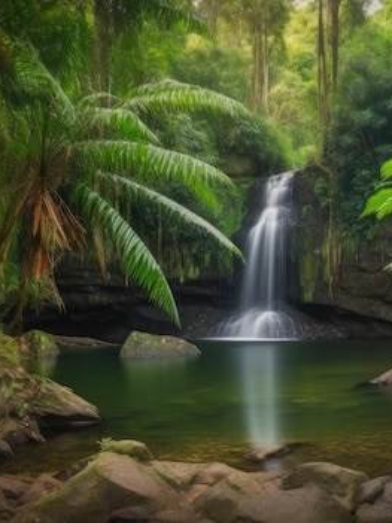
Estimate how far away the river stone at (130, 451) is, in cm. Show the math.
Edge pixels: (99, 443), (154, 457)
True size: about 42.7 cm
Apparent size = sqrt((154 - 99)^2 + (457 - 443)^2) = 57 px
Focal length: about 620 px
Distance = focal length * true size / apparent size = 620 * 42.7 / 57 = 464.5 cm
